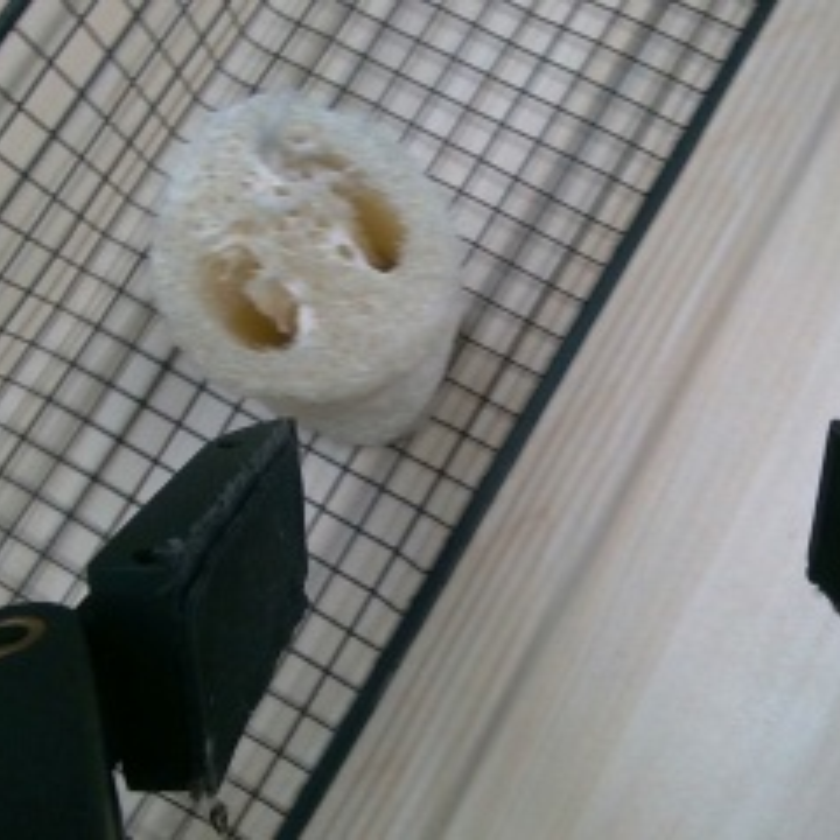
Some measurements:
The pale loofah sponge seen at (306, 243) — how wide is it in reality?
=> approx. 6.2 cm
How far away does the pale loofah sponge seen at (306, 243) sit from the point where this was shot?
=> approx. 15.2 cm
